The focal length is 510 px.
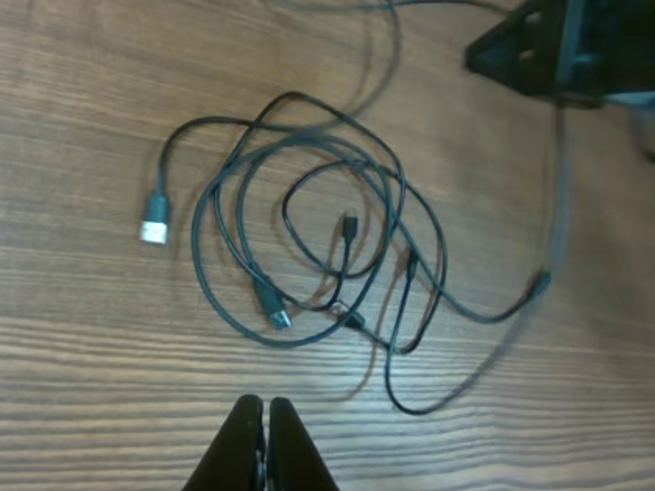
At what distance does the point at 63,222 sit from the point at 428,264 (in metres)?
0.283

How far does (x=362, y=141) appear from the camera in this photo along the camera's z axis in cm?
41.4

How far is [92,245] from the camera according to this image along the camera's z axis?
0.289 metres

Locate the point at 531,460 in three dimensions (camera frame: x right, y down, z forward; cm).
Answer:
(17.7, 19.0, 46.7)

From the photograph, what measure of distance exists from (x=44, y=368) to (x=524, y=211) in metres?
0.436

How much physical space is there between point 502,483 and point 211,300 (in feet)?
0.991

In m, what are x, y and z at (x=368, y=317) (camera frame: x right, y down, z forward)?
(0.030, 0.055, 0.392)

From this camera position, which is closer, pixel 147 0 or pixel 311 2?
pixel 147 0

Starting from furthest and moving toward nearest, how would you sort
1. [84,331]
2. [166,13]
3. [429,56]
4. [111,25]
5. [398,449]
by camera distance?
[429,56], [398,449], [166,13], [111,25], [84,331]

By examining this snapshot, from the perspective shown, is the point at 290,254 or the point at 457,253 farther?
the point at 457,253

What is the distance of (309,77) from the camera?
1.296ft

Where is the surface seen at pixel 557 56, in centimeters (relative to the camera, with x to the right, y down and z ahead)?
(11.1, -9.2, 25.9)

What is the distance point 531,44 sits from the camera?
0.933 ft

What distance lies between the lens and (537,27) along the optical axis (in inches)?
11.04

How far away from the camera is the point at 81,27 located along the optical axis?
30.3 centimetres

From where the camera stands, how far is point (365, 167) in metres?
0.412

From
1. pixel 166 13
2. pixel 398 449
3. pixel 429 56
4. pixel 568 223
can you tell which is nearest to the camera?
pixel 166 13

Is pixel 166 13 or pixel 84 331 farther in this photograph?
pixel 166 13

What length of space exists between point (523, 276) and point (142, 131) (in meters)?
0.366

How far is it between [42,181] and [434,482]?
35.6cm

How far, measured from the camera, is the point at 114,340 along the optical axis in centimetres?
28.9

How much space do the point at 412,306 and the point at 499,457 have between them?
15.5 centimetres

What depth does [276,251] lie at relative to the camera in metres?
0.356
